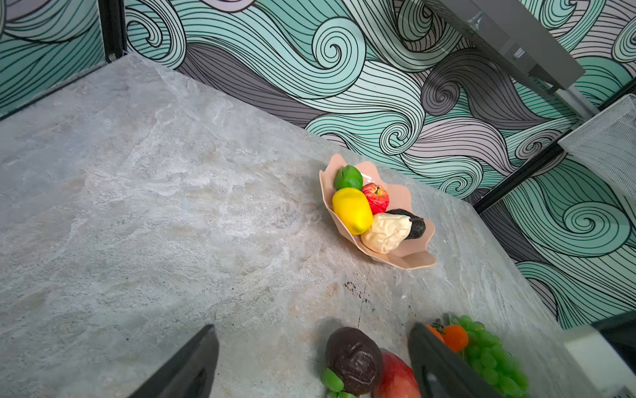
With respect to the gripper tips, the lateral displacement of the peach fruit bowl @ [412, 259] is one hundred seventy-four millimetres to the right.
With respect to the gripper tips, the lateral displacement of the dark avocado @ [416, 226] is one hundred eighty-nine millimetres to the right.
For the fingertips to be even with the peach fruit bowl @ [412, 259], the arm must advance two hundred thirty-nine millimetres.
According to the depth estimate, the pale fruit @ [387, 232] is three hundred sixty-six millimetres from the camera.
